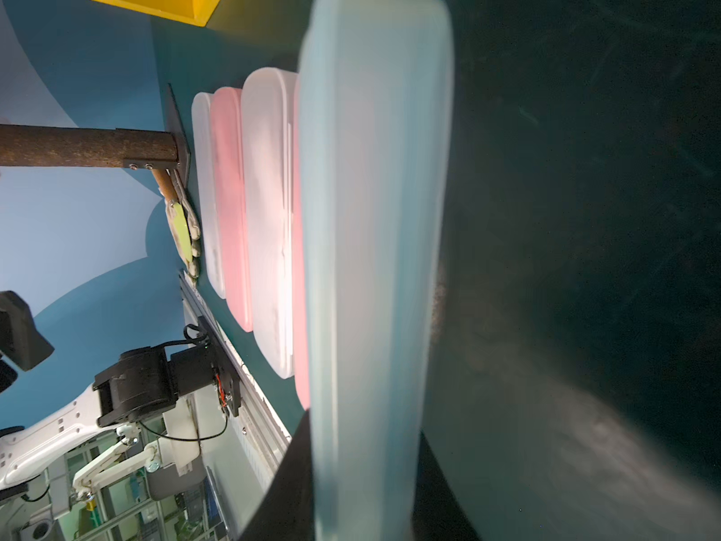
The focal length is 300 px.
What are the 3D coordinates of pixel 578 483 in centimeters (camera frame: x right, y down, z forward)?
(7.3, 6.7, 11.0)

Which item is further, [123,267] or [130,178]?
[123,267]

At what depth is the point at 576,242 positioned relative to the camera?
0.095m

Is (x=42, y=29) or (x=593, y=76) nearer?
(x=593, y=76)

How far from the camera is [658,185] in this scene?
0.080 m

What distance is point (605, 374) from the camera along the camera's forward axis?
0.097 meters

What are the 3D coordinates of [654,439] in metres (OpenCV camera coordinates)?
(0.082, 0.044, 0.092)

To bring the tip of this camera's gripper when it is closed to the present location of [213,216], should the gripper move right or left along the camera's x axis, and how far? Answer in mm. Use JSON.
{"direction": "left", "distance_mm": 162}

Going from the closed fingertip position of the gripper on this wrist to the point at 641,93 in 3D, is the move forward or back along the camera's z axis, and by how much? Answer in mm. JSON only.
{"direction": "back", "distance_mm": 20}

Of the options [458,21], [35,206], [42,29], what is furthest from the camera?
[35,206]

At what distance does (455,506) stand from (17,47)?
2.628ft

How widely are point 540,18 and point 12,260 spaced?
0.848 metres

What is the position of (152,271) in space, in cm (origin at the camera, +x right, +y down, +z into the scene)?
(-49.2, 0.0, 68.9)

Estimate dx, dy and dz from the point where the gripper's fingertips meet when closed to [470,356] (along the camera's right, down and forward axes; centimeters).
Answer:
(5.0, -1.3, 3.3)

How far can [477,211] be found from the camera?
0.381 ft

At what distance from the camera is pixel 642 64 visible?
0.077 metres

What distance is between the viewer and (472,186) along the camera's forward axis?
0.116 metres

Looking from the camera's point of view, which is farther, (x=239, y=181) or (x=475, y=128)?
(x=239, y=181)

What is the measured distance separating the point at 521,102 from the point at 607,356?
0.077 meters

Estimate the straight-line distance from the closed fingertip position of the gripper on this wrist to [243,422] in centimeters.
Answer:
42.3

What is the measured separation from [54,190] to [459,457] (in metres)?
0.771

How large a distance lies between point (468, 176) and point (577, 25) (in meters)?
0.048

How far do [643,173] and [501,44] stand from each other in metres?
0.056

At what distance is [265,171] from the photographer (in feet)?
0.699

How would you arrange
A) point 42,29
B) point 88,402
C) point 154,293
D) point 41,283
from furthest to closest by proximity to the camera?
point 154,293 > point 41,283 > point 42,29 > point 88,402

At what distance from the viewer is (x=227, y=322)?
1.394ft

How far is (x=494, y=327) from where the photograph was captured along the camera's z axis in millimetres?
121
